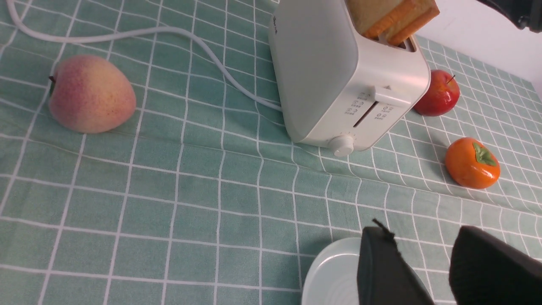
### checking depth order, the spot at pixel (417, 105) or the spot at pixel (209, 250) nearer the camera?
the spot at pixel (209, 250)

### Need the closer of the spot at pixel (447, 173) and the spot at pixel (35, 106) to the camera.
the spot at pixel (35, 106)

### The spot at pixel (306, 105) is how far from the camera?
45.4 cm

### depth from camera for the spot at pixel (318, 278)
40.2 cm

### camera to the spot at pixel (368, 54) distance pls
39.6 cm

### I want to know how far the spot at pixel (368, 54) is from the spot at pixel (35, 106).
33.4 cm

### Calculate the distance from the spot at pixel (318, 278) to the spot at pixel (209, 250).
11.7 cm

### Estimate, in the real 3D scene, the distance from the spot at pixel (447, 173) to the spot at pixel (306, 105).
30.6 cm

